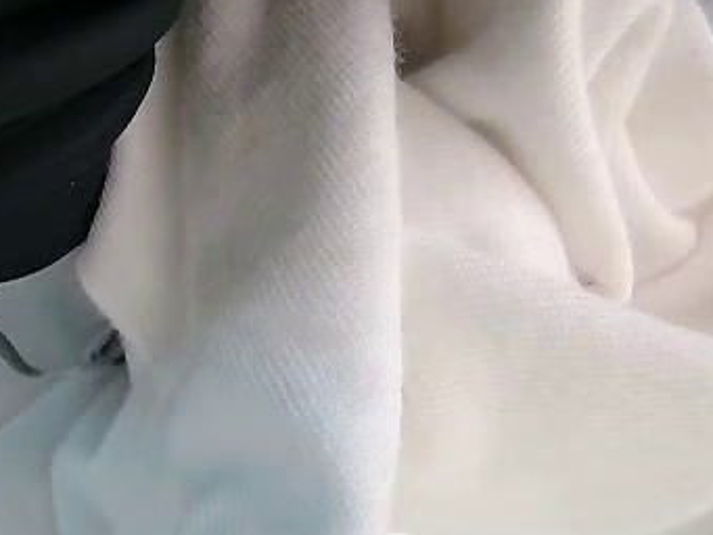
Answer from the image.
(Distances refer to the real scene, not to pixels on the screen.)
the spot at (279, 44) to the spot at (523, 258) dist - 3.6 centimeters
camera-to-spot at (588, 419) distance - 7.6 centimeters
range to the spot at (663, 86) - 7.5 centimeters
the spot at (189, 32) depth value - 6.6 centimeters
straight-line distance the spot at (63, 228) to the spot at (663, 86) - 6.6 centimeters
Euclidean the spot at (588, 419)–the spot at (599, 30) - 4.2 centimeters
